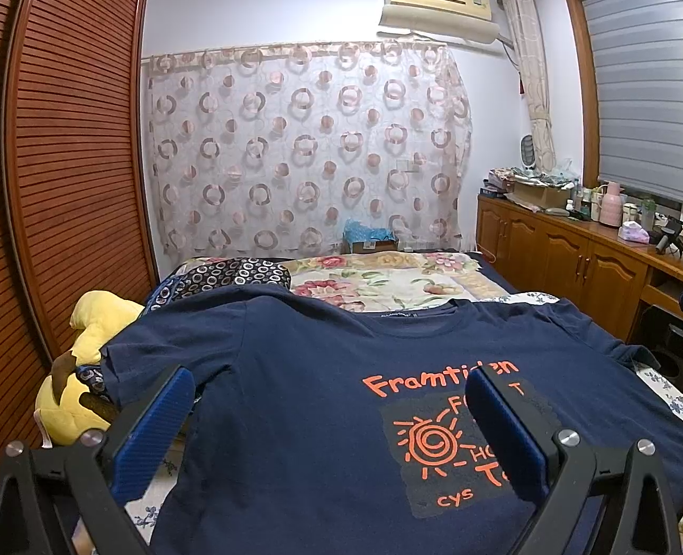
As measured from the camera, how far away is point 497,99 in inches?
79.00

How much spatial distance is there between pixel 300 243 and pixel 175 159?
3.479ft

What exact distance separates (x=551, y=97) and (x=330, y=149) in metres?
1.651

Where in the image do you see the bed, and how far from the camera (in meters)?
(386, 276), 1.405 meters

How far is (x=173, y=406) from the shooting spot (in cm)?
9.1

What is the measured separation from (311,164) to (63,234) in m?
1.648

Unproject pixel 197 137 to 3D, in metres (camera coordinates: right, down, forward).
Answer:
(-0.951, -0.934, 1.872)

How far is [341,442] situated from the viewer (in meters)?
0.272

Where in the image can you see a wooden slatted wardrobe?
(42, 160)

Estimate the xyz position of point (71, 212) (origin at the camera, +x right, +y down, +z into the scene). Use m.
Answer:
(-0.770, -0.186, 0.680)

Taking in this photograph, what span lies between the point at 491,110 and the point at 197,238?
2.366 m

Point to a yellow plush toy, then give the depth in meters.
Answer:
(79,356), 0.419 meters

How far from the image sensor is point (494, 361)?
1.241ft

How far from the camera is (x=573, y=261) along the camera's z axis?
1.347 m

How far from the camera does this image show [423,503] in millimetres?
206

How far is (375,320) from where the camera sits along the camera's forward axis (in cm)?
47.7

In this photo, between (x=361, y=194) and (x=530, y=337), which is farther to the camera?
(x=361, y=194)

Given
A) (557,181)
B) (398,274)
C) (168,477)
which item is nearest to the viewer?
(168,477)

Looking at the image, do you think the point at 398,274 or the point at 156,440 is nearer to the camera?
the point at 156,440

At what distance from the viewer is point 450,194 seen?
2.194 m

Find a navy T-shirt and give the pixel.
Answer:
(312, 399)
